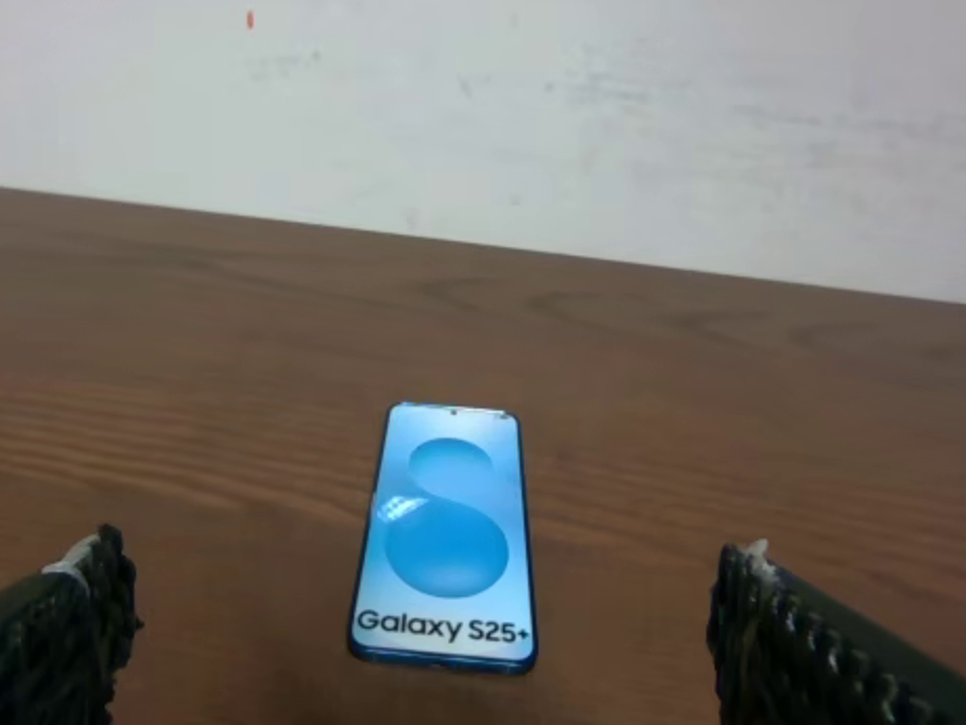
Where along the depth axis is the phone at (445,537), counting from the camera? I need it in m.

0.309 m

Please report the left/right offset of the phone at (445,537) from the gripper. I need it in m.

right: 0.007 m

